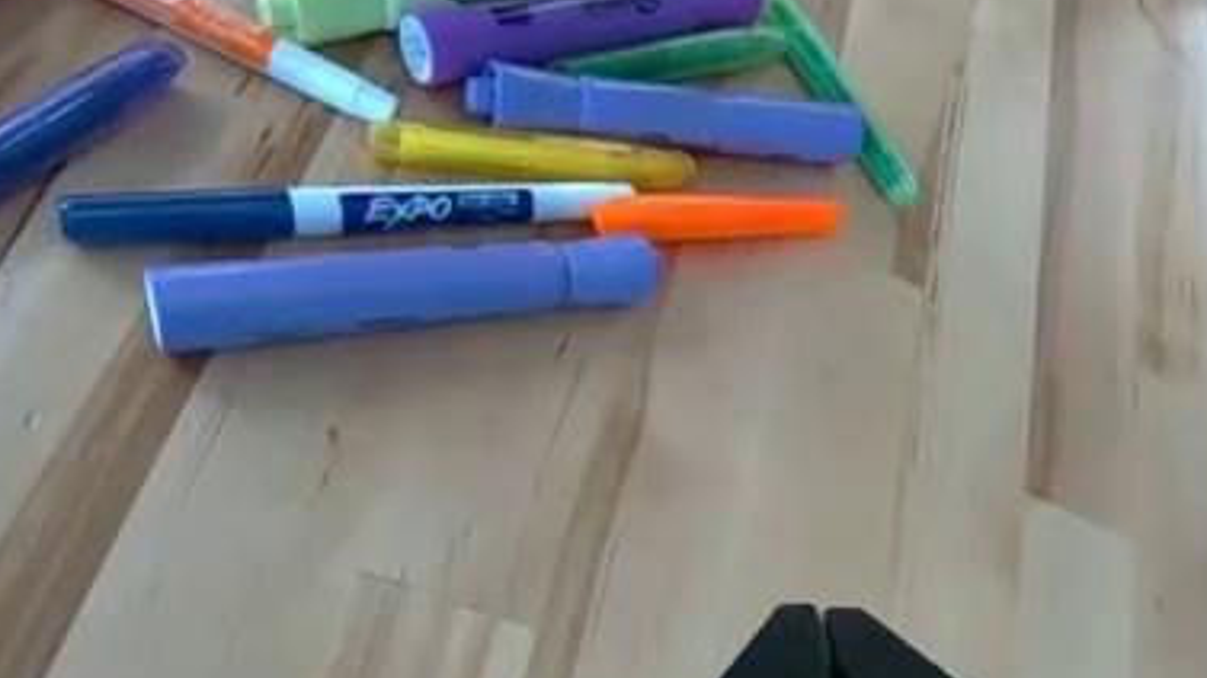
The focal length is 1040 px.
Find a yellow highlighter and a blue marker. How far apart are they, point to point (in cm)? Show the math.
Yellow highlighter: pixel (417, 148), depth ~ 26.3 cm
Blue marker: pixel (308, 212), depth ~ 24.0 cm
Offset across the image ~ 2.9 cm
Depth offset = 26.3 - 24.0 = 2.3 cm
Straight-line distance = sqrt(offset across the image**2 + depth offset**2) = sqrt(2.9**2 + 2.3**2) = 3.7 cm
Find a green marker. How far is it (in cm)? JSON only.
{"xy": [814, 62], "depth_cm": 33.8}
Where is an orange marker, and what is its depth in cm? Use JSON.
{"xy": [673, 215], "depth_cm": 28.6}
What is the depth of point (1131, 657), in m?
0.31
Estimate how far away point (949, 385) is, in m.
0.32
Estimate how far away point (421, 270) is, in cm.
24.2
